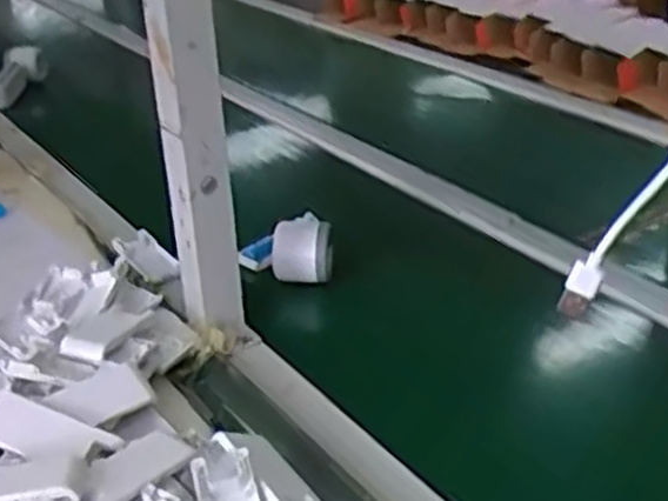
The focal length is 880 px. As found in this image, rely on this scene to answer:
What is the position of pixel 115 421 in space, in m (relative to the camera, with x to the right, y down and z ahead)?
(-0.161, 0.126, 0.645)

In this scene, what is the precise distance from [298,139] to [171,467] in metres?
1.132

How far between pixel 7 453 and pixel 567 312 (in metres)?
0.388

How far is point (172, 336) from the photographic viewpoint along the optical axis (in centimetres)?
74.2

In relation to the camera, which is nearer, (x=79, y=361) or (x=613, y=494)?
(x=79, y=361)

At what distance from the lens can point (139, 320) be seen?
75.2 cm

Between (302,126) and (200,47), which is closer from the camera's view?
(200,47)

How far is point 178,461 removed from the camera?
598 mm

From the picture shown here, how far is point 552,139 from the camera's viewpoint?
1703 millimetres

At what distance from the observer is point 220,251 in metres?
0.748

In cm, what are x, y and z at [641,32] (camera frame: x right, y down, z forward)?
(50.1, -35.6, 146.2)

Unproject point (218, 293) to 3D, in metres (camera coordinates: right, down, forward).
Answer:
(-0.100, 0.037, 0.756)

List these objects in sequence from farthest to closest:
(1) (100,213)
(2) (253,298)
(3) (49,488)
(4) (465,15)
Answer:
(4) (465,15), (1) (100,213), (2) (253,298), (3) (49,488)

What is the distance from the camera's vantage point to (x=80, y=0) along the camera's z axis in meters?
2.603

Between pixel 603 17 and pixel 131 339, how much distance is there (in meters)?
1.061

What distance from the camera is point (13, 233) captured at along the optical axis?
0.992 metres

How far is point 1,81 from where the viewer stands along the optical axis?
1.356 meters

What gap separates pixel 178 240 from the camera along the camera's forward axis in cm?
73.6

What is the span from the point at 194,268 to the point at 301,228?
14.5 centimetres

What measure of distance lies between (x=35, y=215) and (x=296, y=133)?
2.325 feet

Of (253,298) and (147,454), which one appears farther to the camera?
(253,298)

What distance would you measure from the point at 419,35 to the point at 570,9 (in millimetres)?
304

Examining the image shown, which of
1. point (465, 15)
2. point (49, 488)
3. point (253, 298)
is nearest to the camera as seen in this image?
point (49, 488)
